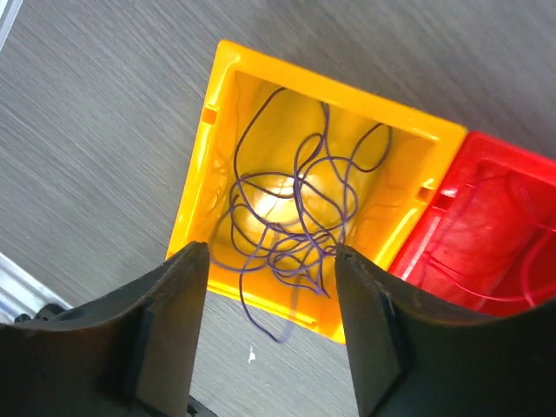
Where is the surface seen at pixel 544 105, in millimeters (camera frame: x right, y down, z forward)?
(165, -65, 210)

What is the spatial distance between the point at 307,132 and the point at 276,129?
0.070ft

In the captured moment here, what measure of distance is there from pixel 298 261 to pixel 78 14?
23.7cm

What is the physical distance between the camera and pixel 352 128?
0.755 feet

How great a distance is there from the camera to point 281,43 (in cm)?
21.9

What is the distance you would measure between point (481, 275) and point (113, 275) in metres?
0.316

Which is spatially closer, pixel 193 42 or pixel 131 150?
pixel 193 42

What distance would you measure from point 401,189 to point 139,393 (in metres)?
0.151

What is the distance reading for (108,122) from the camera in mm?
259

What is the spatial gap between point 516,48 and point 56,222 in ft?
1.226

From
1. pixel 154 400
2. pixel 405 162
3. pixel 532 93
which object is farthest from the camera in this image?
pixel 532 93

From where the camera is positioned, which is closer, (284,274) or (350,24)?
(350,24)

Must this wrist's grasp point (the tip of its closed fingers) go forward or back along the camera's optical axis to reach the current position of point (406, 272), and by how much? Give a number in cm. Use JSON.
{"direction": "forward", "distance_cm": 3.1}

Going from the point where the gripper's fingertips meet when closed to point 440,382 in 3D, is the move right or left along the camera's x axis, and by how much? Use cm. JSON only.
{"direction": "right", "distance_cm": 3.2}

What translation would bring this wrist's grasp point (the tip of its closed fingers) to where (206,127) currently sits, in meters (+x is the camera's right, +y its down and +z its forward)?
(-0.032, -0.059, 0.018)

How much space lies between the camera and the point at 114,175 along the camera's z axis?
10.88 inches

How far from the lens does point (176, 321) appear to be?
0.328ft

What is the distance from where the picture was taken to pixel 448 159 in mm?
156

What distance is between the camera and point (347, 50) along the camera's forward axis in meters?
0.215

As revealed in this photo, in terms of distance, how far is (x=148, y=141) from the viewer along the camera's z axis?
26.0 centimetres

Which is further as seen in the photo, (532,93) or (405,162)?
(532,93)

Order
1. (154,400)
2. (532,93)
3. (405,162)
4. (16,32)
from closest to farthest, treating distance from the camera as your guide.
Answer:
(154,400) → (405,162) → (532,93) → (16,32)

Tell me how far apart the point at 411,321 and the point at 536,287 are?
212 mm

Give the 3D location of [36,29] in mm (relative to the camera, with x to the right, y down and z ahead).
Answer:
(-172, -128, 240)

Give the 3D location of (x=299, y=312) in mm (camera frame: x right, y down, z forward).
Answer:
(15, 74, 248)

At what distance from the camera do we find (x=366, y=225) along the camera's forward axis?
22.2cm

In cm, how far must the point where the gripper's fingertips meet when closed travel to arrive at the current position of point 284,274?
13.0
